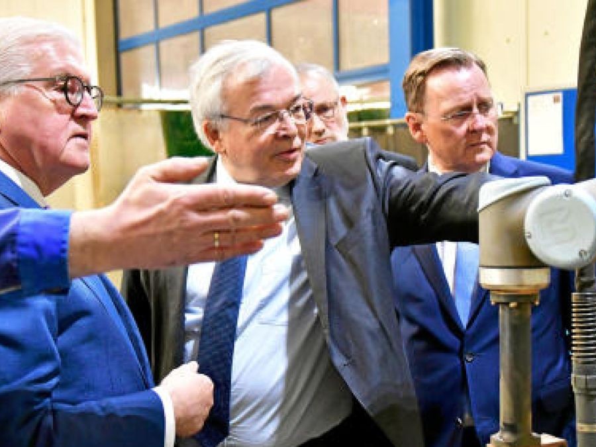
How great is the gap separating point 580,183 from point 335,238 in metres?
0.88

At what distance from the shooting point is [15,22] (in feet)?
4.01

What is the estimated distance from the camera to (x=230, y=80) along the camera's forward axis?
164 cm

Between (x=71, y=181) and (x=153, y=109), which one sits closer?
(x=153, y=109)

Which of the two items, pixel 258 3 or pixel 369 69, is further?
pixel 258 3

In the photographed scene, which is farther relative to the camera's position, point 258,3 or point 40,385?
point 258,3

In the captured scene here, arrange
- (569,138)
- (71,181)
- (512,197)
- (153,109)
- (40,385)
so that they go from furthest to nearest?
1. (71,181)
2. (153,109)
3. (569,138)
4. (40,385)
5. (512,197)

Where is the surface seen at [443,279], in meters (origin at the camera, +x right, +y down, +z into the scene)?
(0.32, 0.12, 1.74)

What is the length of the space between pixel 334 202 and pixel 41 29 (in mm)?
616

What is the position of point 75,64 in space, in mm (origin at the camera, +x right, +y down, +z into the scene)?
(-361, -257, 1272)

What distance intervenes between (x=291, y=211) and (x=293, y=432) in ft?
1.41

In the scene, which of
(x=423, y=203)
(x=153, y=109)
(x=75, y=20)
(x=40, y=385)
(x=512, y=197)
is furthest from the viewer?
(x=75, y=20)

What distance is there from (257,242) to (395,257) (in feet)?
3.68

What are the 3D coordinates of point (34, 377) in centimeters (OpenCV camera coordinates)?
(-33, 19, 99)

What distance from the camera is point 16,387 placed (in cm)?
98

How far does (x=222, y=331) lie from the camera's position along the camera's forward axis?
152 cm

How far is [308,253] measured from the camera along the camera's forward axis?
1.47m

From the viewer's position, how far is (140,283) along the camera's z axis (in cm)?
167

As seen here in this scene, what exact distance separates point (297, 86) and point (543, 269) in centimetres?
108

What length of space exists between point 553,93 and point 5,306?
256 cm

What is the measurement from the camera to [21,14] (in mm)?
7221

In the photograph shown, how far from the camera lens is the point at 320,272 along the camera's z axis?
4.78ft

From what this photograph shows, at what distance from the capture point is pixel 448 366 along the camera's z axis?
171 centimetres
